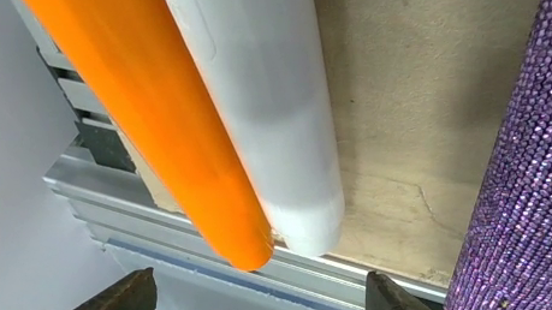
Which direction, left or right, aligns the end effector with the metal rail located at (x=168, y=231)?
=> left
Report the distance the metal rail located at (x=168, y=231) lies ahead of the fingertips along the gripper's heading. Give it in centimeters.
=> 11.0 centimeters
